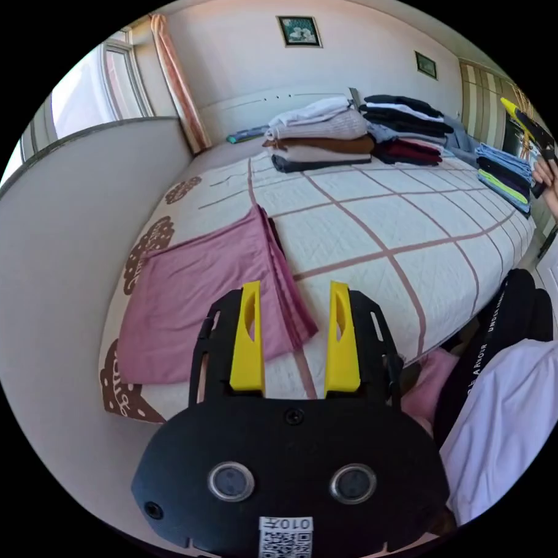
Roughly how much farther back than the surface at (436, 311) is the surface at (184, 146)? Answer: 1011 mm.
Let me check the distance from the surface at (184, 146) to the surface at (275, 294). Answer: 1844 mm.
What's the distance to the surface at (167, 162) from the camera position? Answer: 938 mm.
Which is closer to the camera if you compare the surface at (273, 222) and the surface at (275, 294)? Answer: The surface at (275, 294).
